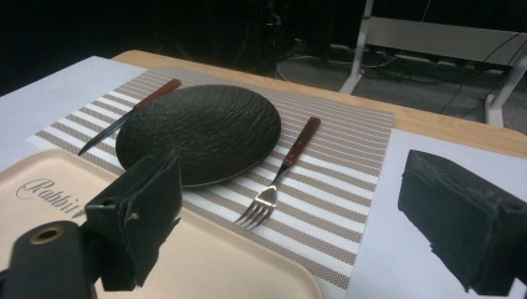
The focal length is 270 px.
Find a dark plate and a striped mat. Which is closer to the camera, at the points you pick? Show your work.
Dark plate: at (205, 133), depth ≈ 36.3 cm
Striped mat: at (348, 187), depth ≈ 29.8 cm
Compare the depths: 29.8 < 36.3
Closer to the camera: striped mat
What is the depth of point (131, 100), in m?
0.446
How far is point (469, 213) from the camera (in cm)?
6.6
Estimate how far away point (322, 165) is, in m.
0.324
